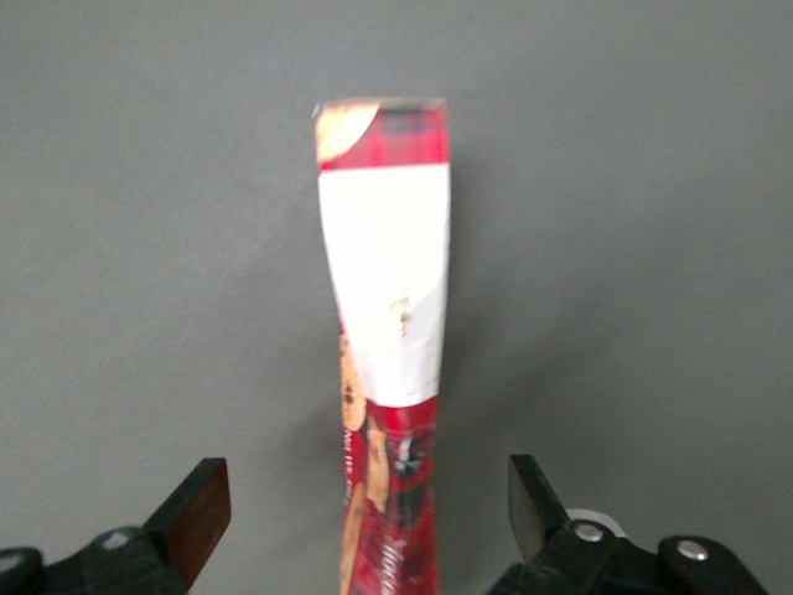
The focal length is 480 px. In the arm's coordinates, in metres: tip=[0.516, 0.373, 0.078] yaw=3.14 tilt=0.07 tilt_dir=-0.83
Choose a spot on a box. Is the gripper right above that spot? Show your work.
Box: pixel (384, 322)
Going straight down, the gripper lands at: (367, 445)
Offset right in the image ≈ 0.007 m
Offset up in the image ≈ 0.047 m
Image right, in the arm's axes = (cos(yaw), sin(yaw)) = (cos(3.14), sin(3.14)) = (-1.000, 0.002)
Image up, in the arm's axes = (-sin(yaw), cos(yaw)) = (-0.002, -1.000)
Move = offset right · image right + offset up · image up = 0.007 · (-1.000, 0.002) + 0.047 · (-0.002, -1.000) = (-0.007, -0.047) m
Target = tip + move = (0.516, 0.373) + (-0.007, -0.047) = (0.509, 0.326) m
Length of the move = √((-0.007)² + (-0.047)²) = 0.048 m
Lined up (within 0.02 m)? 0.048 ≥ 0.02, so no
